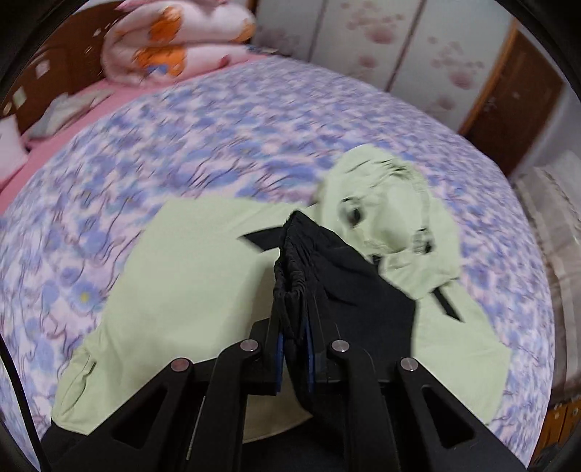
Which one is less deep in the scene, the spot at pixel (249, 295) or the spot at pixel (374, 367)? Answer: The spot at pixel (374, 367)
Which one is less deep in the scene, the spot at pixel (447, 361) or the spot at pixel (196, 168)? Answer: The spot at pixel (447, 361)
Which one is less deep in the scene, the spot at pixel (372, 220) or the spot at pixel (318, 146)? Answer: The spot at pixel (372, 220)
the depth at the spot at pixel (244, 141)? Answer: 13.3in
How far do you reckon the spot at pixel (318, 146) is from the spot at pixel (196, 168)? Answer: 8.5in
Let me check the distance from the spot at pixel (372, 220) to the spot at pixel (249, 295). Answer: 6.6in
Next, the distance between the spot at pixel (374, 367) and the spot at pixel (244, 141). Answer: 14.3in
